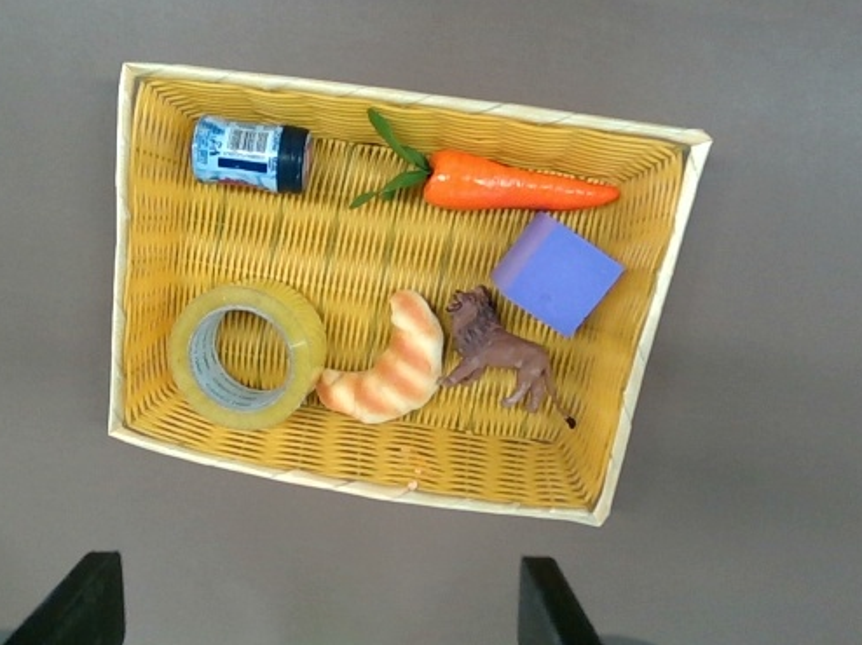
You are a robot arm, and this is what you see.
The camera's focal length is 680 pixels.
- If you rescaled a life-size picture of the brown basket @ (470,454) to the real size of the packing tape roll, would it get smaller?
- yes
- Placing ten identical items end to end, which would make the longer row: ten of the packing tape roll or the brown basket @ (470,454)?
- the brown basket
- Turn the picture upside down. Is the striped croissant now to the right or left of the packing tape roll?
- left
- Which object has less sideways clearance from the picture's right border, the striped croissant or the packing tape roll?
- the striped croissant
